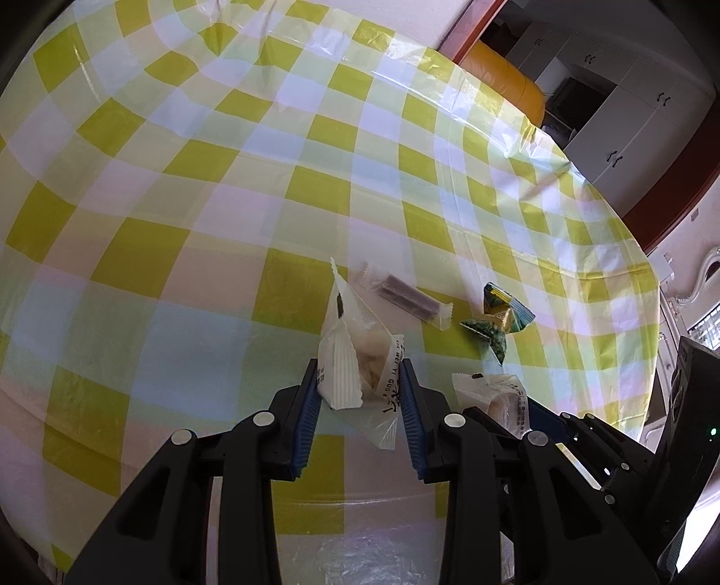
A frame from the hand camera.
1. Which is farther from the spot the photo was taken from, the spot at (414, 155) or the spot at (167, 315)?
the spot at (414, 155)
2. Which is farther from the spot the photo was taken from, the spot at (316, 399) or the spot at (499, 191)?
the spot at (499, 191)
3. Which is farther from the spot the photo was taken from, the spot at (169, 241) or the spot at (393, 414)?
the spot at (169, 241)
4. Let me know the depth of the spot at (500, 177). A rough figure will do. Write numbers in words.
thirty-nine centimetres
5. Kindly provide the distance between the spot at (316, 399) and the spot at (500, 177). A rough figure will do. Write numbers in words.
forty-five centimetres
